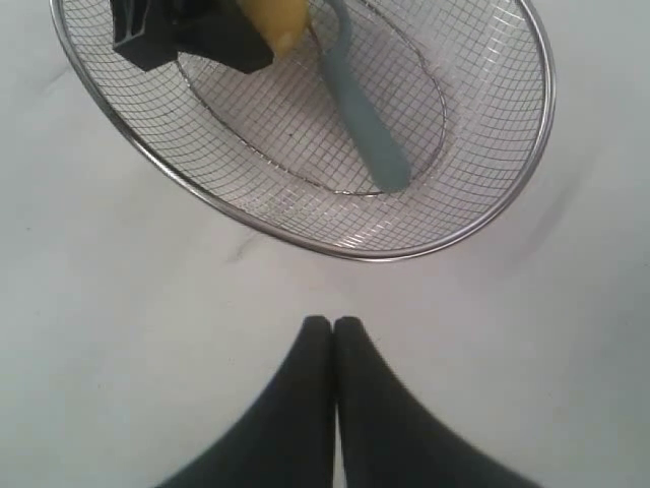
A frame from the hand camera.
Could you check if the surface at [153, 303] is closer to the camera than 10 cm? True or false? false
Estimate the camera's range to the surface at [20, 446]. Close to 32.8 cm.
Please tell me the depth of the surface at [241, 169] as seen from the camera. About 34.3 cm.
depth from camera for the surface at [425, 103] Looks like 33.7 cm.
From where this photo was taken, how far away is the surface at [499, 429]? The surface at [499, 429] sits about 30.8 cm away.
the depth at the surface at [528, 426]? The depth is 30.7 cm.
